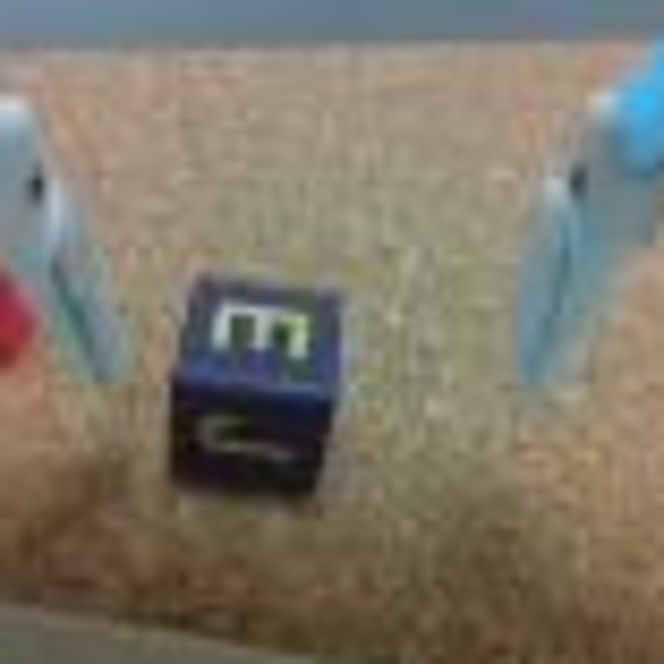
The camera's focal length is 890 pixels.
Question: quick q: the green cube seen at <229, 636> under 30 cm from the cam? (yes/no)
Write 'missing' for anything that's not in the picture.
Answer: missing

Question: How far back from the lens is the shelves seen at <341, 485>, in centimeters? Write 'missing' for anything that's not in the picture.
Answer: missing

Question: From this vantage point, how far off is the spot at <549, 600>, in centimeters?
Answer: 19.7 cm.

